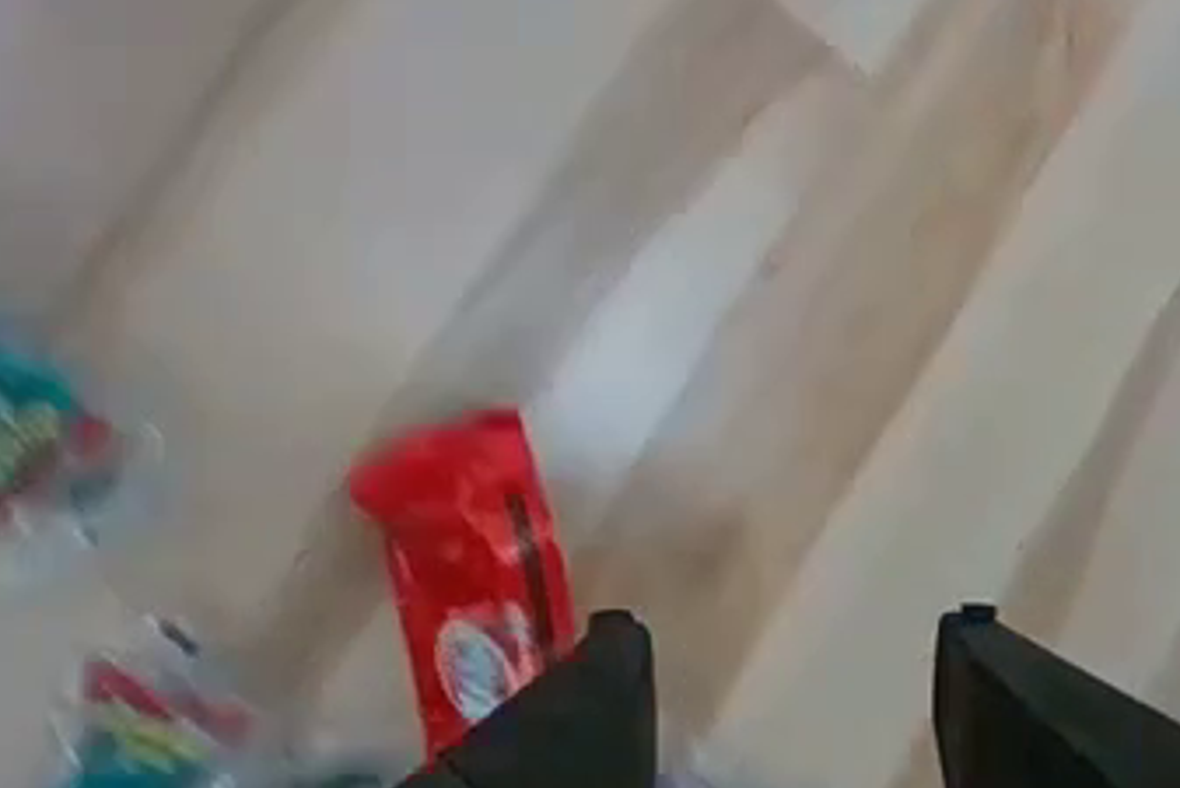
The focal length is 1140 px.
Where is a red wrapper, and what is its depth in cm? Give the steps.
Pixel: (449, 492)
Endpoints: (397, 601), (558, 552)
Apparent span = sqrt((558 - 397)**2 + (601 - 552)**2) = 168 px
Actual span ~ 3.0 cm
Distance = focal length * actual span / apparent span = 1140 * 3.0 / 168 = 20.4 cm
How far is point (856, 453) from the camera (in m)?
0.24
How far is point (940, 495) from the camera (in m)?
0.24
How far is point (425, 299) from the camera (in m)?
0.21
